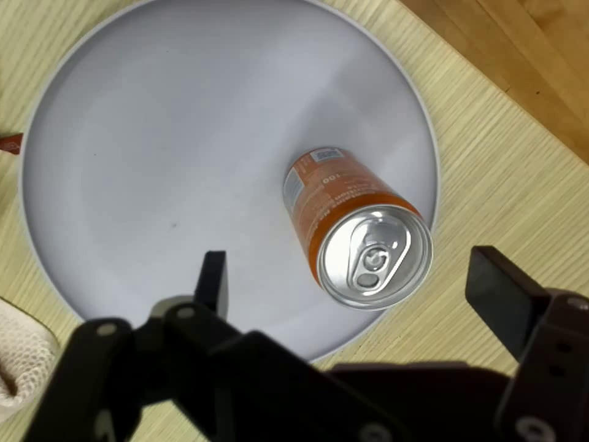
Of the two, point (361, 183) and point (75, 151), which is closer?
point (361, 183)

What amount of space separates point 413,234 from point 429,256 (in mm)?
15

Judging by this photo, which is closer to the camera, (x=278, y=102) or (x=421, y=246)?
(x=421, y=246)

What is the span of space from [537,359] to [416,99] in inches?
8.37

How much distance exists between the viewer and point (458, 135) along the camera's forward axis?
0.301 meters

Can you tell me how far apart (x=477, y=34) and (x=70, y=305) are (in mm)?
1007

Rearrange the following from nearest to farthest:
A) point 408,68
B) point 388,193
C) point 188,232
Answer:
point 388,193, point 408,68, point 188,232

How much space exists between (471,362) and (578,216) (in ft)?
0.459

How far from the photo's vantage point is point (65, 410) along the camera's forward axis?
0.257 feet

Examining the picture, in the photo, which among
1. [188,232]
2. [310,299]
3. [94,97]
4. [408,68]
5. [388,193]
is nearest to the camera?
[388,193]

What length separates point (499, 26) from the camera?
0.999m

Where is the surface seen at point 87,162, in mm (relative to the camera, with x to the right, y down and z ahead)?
(-130, -37, 273)

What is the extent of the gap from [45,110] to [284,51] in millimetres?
144

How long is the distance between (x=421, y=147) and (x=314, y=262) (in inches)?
5.11

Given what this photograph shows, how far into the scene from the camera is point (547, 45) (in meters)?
1.029

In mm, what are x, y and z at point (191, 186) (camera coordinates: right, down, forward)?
(-67, -22, 288)

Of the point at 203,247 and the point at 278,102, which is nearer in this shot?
the point at 278,102

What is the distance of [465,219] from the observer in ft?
1.070

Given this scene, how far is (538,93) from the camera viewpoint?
3.529 feet

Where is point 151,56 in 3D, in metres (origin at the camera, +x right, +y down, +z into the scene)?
(-0.083, -0.095, 0.254)

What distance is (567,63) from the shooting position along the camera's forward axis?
3.453 ft

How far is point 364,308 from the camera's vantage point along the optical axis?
0.712ft

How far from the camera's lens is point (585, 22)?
40.04 inches
